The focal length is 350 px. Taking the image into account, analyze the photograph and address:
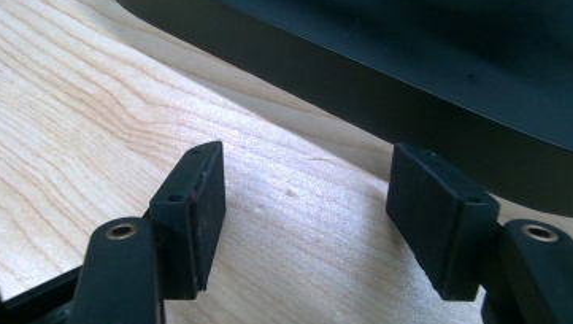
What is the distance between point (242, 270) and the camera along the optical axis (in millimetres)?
99

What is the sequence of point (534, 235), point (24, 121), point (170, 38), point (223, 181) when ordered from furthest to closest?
point (170, 38), point (24, 121), point (223, 181), point (534, 235)

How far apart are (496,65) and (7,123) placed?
185mm

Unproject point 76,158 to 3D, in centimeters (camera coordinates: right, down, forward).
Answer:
(-7.1, -0.1, 11.5)

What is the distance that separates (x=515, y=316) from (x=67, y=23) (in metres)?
0.183

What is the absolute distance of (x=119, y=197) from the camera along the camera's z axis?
108 millimetres

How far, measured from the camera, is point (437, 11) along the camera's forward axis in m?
0.150

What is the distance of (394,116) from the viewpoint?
4.25 inches

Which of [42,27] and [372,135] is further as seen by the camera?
[42,27]

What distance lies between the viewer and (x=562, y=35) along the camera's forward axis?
145 millimetres

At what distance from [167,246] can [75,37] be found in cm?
12.2

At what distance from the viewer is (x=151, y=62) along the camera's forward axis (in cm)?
13.6

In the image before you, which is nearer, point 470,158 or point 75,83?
point 470,158

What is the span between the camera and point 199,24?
12.6cm

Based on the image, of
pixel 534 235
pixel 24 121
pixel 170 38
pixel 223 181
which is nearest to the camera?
pixel 534 235

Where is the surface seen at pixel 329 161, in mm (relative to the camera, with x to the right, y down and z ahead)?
(14, 0, 117)

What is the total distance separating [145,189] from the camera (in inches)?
4.32

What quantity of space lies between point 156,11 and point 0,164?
78mm

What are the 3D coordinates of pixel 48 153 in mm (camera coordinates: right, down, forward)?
(-82, -3, 115)

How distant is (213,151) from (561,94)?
130 mm

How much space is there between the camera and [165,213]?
6.5 centimetres

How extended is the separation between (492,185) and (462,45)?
0.064 metres

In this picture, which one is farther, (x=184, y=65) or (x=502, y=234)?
(x=184, y=65)
